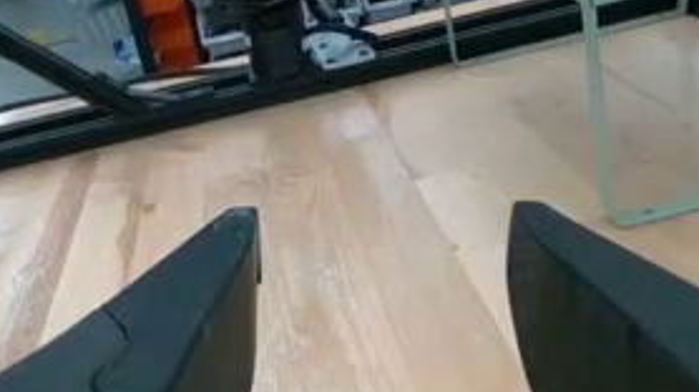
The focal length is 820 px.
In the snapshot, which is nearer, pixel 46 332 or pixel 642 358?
pixel 642 358

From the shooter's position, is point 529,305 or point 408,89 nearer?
point 529,305

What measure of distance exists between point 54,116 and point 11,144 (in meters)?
0.06

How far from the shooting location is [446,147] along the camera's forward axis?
1.900 ft

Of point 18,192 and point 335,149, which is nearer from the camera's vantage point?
point 335,149

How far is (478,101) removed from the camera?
64.3 centimetres

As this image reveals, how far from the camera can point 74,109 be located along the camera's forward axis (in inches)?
29.59

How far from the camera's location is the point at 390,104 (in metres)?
0.67

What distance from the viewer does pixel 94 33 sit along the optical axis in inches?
108.70

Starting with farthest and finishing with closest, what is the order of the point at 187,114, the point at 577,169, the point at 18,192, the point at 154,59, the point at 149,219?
the point at 154,59 > the point at 187,114 > the point at 18,192 > the point at 149,219 > the point at 577,169

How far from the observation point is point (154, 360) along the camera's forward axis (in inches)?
2.57

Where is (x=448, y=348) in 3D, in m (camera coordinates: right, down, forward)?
(0.045, 0.069, 0.389)

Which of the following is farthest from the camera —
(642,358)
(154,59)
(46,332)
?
(154,59)

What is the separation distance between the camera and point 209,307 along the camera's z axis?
0.08m

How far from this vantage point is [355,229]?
1.646ft

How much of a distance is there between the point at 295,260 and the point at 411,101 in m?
0.24

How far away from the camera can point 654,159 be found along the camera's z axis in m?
0.51

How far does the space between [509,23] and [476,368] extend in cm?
44.4

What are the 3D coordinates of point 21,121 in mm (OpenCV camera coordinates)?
(-316, -71, 759)

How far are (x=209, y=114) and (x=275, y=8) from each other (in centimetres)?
11.1

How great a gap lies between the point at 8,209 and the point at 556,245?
23.80 inches

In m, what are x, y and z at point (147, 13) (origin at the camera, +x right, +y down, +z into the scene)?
(-0.679, -0.608, 2.630)

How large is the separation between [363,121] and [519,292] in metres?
0.55
